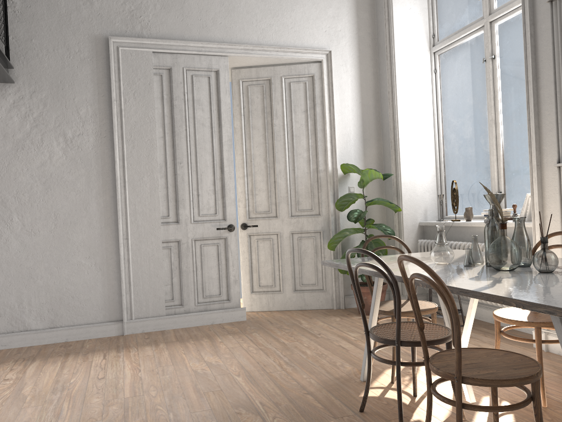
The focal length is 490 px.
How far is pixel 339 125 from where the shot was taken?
557 centimetres

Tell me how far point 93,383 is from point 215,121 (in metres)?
2.86

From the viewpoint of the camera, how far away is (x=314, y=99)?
5547mm

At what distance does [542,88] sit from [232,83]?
3264 mm

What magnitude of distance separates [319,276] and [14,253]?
311 cm

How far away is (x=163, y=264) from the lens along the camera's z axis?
4978 mm

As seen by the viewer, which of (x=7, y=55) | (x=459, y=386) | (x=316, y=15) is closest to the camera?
(x=459, y=386)

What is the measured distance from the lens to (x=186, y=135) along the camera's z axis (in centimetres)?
504

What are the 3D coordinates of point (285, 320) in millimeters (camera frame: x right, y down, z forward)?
(49, 1096, 5090)

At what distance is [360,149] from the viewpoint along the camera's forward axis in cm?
565

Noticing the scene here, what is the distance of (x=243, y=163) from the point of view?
560 centimetres

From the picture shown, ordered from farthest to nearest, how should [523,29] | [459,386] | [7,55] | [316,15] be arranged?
[316,15]
[7,55]
[523,29]
[459,386]

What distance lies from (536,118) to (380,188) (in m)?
2.29

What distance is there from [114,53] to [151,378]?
317cm

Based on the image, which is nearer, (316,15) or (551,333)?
(551,333)

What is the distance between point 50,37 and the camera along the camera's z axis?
4637 mm

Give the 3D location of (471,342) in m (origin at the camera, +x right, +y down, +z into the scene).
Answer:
(1.54, 1.02, 3.94)

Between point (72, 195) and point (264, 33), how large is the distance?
104 inches

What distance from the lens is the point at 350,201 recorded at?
535 cm

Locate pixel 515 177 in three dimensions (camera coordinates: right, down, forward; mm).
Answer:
(2163, -345, 4486)

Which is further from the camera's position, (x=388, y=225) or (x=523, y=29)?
(x=388, y=225)

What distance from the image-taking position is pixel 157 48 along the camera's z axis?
4.94m

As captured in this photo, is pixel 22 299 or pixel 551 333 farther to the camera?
pixel 22 299
